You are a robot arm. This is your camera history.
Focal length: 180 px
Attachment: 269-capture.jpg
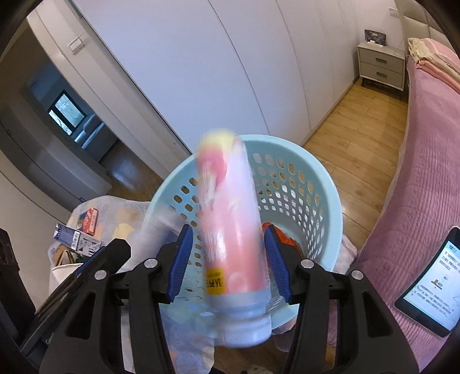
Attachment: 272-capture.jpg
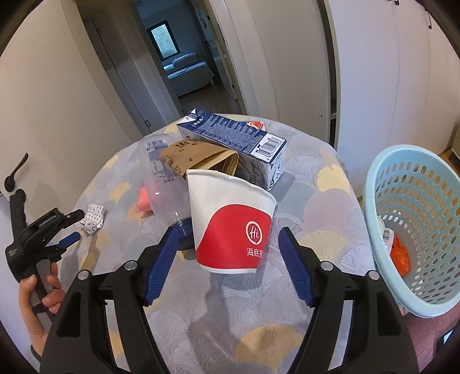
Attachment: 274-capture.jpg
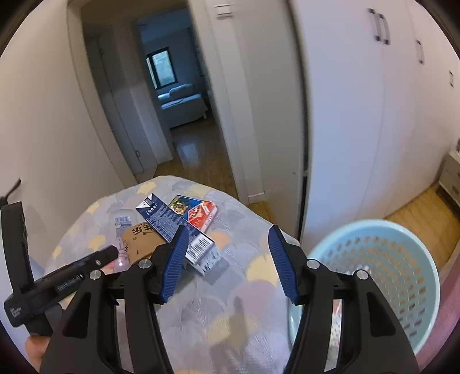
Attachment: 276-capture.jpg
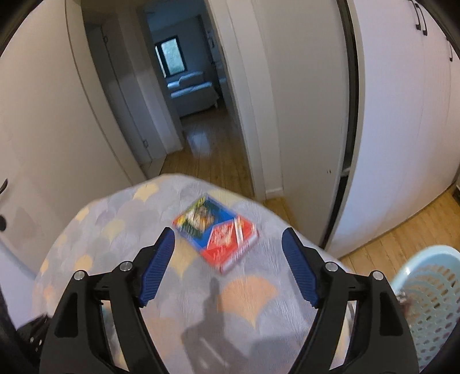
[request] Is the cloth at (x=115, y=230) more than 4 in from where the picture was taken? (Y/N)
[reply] Y.
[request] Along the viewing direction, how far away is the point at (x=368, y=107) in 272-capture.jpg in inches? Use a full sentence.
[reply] Measured from the camera, the point at (x=368, y=107) in 272-capture.jpg is 15.7 in away.
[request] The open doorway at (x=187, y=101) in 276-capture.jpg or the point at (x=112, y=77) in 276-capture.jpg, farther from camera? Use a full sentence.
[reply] Of the two, the open doorway at (x=187, y=101) in 276-capture.jpg and the point at (x=112, y=77) in 276-capture.jpg, the farther is the open doorway at (x=187, y=101) in 276-capture.jpg.
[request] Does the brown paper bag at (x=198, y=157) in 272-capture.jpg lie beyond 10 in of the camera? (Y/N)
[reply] N.
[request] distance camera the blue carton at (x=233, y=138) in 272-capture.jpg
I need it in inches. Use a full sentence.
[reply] The camera sees the blue carton at (x=233, y=138) in 272-capture.jpg at a depth of 6.8 in.
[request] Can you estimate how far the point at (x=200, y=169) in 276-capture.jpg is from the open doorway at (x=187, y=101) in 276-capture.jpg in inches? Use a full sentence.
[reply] The 3D distance between the open doorway at (x=187, y=101) in 276-capture.jpg and the point at (x=200, y=169) in 276-capture.jpg comes to 84.4 in.
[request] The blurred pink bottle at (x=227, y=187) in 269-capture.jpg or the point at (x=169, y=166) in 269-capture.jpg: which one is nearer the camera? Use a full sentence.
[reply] Of the blurred pink bottle at (x=227, y=187) in 269-capture.jpg and the point at (x=169, y=166) in 269-capture.jpg, the lower depth value goes to the blurred pink bottle at (x=227, y=187) in 269-capture.jpg.
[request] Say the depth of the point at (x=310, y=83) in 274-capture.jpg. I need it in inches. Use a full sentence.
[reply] The point at (x=310, y=83) in 274-capture.jpg lies at roughly 12.8 in from the camera.
